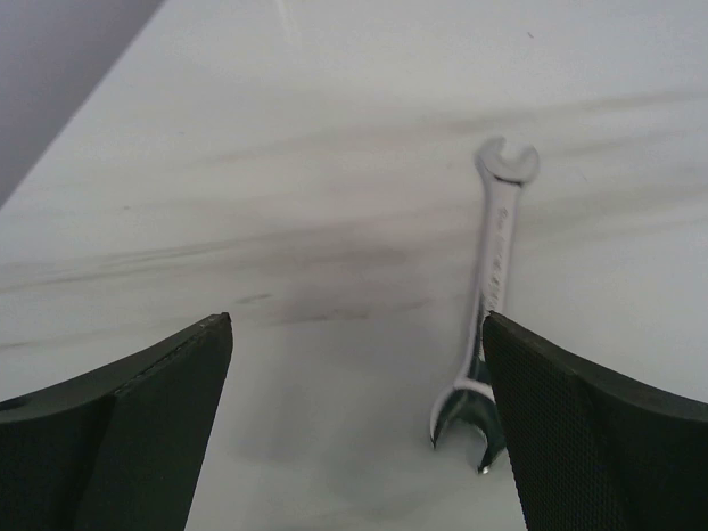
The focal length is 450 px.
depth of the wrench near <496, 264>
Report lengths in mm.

Roughly 203mm.

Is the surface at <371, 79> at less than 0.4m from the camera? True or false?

True

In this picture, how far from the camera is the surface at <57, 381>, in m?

0.21m or so.

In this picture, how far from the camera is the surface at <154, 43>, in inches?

Somewhere near 12in.

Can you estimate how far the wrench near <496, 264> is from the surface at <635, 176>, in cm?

Estimated: 9cm.

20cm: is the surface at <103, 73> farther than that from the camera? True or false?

True

